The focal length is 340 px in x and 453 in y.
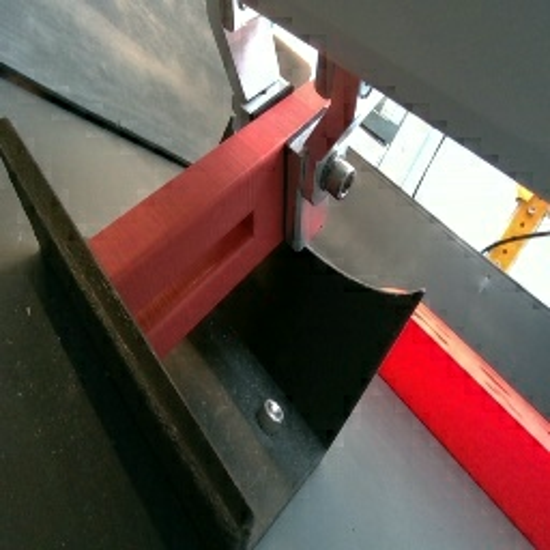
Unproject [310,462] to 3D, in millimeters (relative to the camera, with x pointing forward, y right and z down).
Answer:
(138, 17, 58)

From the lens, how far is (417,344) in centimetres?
29.4

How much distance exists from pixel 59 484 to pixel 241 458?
55 millimetres

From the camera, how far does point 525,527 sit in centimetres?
25.3

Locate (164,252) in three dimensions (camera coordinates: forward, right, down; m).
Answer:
(0.098, -0.031, -0.005)

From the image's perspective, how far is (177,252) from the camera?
10.2 centimetres

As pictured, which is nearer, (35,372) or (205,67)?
(35,372)

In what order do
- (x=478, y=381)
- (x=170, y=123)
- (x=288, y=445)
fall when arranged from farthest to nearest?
(x=170, y=123) > (x=478, y=381) > (x=288, y=445)

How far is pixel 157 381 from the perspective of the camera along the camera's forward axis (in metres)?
0.07

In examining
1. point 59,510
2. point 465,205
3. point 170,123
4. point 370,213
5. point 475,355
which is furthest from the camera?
point 465,205

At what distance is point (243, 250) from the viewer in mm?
130

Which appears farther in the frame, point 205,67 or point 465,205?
point 465,205

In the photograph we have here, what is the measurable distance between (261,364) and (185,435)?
0.10 meters

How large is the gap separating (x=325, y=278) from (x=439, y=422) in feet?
0.66

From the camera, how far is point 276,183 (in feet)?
0.42

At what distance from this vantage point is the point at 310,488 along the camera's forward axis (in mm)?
140

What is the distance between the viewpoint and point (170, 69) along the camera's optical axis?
0.39m

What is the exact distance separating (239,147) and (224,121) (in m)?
0.39

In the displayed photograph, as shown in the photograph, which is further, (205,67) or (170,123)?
(205,67)

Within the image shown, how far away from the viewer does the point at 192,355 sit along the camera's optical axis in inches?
5.48

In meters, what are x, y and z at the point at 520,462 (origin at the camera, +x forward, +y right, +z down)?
(0.256, 0.194, 0.109)

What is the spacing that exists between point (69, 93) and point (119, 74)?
0.06 meters
